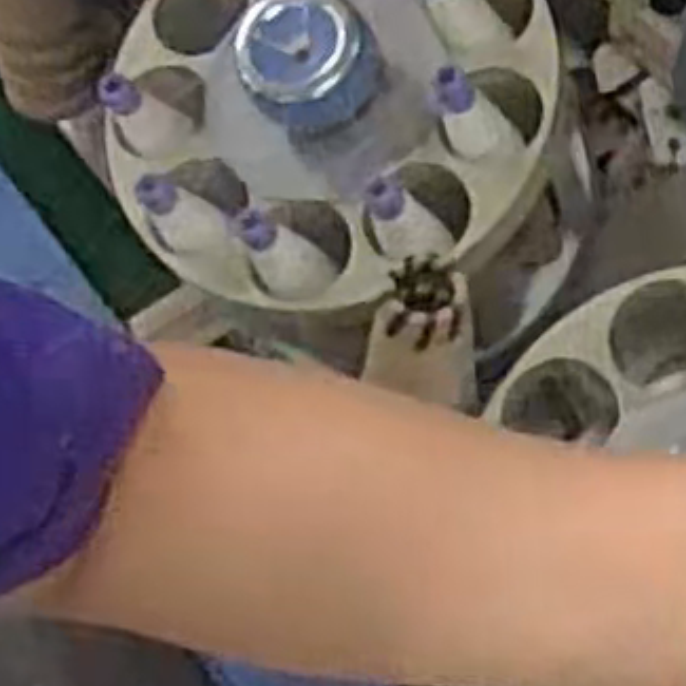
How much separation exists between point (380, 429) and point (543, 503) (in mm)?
50

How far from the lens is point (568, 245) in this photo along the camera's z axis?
904 millimetres

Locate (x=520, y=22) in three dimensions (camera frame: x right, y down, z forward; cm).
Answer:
(9.5, -17.3, 77.7)

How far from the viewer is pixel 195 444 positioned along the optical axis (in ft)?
1.31

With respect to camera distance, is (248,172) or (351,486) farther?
(248,172)

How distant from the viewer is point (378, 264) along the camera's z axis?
761mm

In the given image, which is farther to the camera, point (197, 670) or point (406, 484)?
point (197, 670)

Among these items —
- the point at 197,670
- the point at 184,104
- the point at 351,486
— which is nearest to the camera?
the point at 351,486

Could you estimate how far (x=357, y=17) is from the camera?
75.8 cm

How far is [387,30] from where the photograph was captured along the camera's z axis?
77.9 centimetres

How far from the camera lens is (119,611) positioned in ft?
1.34

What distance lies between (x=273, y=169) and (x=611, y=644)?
0.48 m

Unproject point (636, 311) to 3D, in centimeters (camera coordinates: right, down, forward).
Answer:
(14.5, -1.5, 72.0)

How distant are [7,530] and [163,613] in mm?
65

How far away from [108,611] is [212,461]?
0.167 ft

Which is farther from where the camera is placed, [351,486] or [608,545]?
[351,486]

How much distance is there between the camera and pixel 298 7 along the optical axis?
0.77 meters

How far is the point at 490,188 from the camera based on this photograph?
772mm

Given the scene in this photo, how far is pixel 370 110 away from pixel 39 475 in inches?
18.33

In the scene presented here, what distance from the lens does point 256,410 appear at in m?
0.40

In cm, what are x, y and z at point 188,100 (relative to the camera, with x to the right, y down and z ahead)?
(-8.7, -13.7, 82.8)

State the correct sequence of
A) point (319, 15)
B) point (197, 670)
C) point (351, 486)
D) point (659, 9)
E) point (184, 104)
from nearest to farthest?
point (351, 486), point (319, 15), point (184, 104), point (659, 9), point (197, 670)

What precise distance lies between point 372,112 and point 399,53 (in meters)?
0.04
